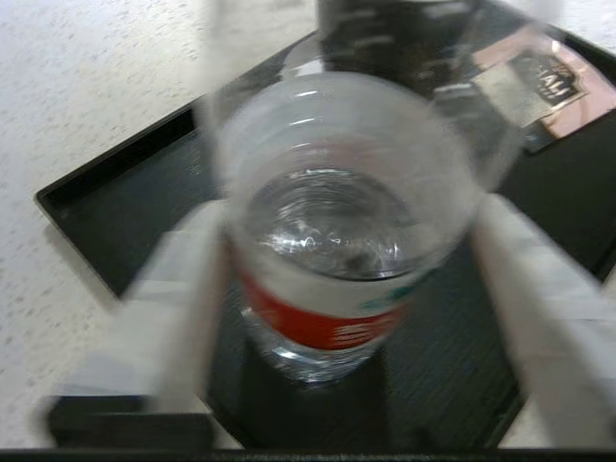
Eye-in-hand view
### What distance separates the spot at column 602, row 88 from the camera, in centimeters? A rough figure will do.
28 cm

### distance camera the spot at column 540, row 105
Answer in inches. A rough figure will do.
11 in

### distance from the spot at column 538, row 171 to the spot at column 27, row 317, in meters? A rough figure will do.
0.30 m

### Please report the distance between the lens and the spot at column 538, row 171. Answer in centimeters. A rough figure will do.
25 cm

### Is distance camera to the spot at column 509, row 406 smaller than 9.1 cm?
no

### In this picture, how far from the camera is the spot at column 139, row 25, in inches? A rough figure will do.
13 in

